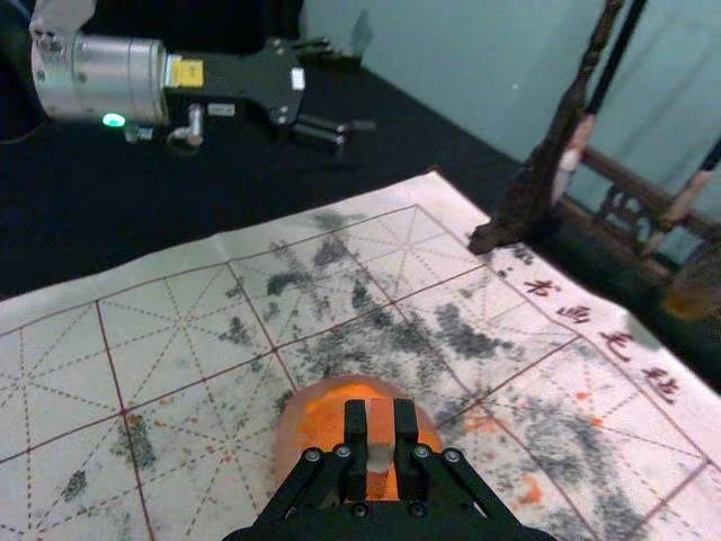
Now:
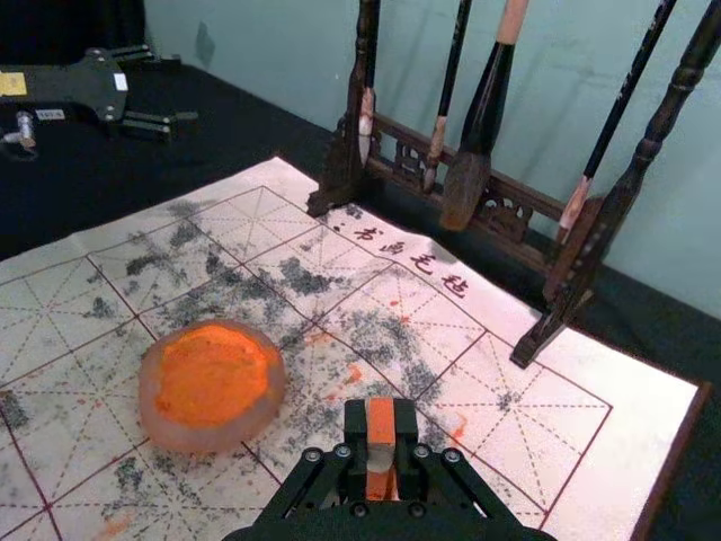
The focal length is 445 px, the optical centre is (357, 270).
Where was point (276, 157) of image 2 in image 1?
[433, 172]
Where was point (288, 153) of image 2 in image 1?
[447, 169]
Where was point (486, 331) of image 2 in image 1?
[707, 463]
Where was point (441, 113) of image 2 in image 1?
[705, 166]
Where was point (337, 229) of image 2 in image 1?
[503, 274]
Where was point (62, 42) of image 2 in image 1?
[223, 20]
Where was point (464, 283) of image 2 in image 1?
[673, 382]
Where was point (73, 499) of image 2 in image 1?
out of view
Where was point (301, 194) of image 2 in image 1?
[460, 222]
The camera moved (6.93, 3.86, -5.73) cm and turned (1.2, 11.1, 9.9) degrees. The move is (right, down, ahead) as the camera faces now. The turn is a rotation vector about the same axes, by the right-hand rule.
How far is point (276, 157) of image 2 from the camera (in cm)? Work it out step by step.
Match in image 1: (433, 172)
Lens distortion: small
With the camera's turn undone = (433, 172) rotated by (-1.2, -11.1, -9.9) degrees = (329, 179)
Shift in x = 329 - 276 = 53 px
Pixels from centre = 329 - 357 = -28 px
Depth = (focal length * move right - pixels from centre * move ahead) / shift = (445 * 6.93 - (-28) * (-5.73)) / 53 = (3083.85 - 160.44) / 53 = 2923.41 / 53 = 55.2 cm
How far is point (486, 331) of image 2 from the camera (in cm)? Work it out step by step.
Match in image 1: (707, 463)
Lens distortion: small
With the camera's turn undone = (707, 463) rotated by (-1.2, -11.1, -9.9) degrees = (611, 400)
Shift in x = 611 - 486 = 125 px
Pixels from centre = 611 - 357 = 254 px
Depth = (focal length * move right - pixels from centre * move ahead) / shift = (445 * 6.93 - 254 * (-5.73)) / 125 = (3083.85 - (-1455.42)) / 125 = 4539.27 / 125 = 36.3 cm
